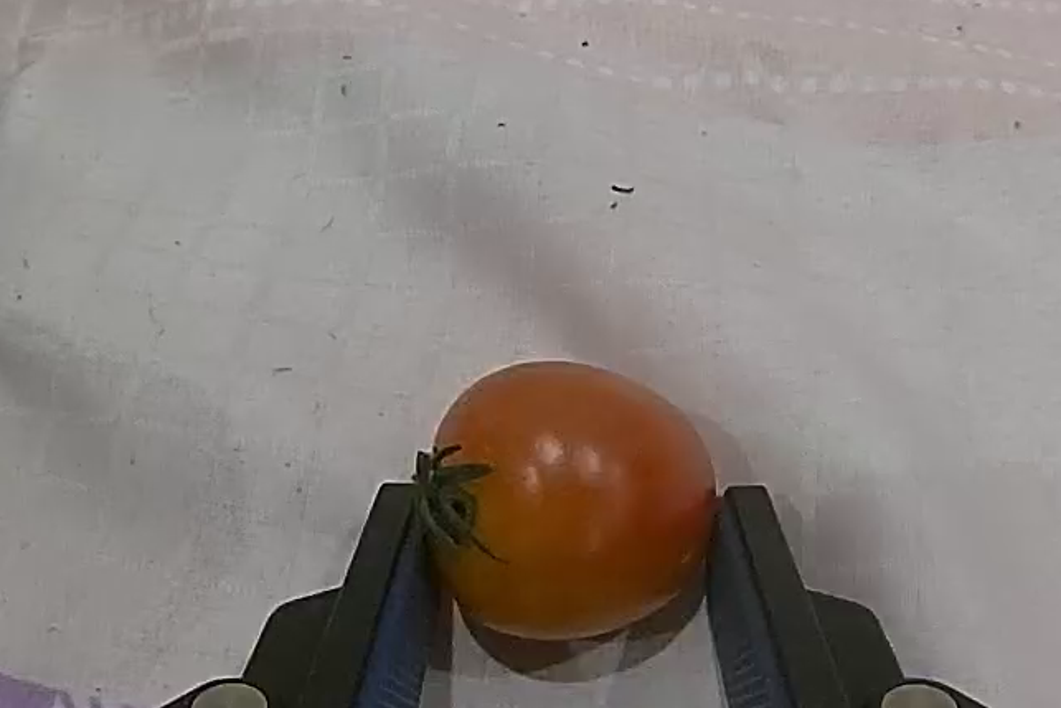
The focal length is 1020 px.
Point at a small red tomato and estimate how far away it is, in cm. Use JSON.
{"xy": [575, 499], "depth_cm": 10.3}
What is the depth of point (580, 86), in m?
0.183
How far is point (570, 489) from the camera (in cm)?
10.4
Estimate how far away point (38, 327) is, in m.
0.146
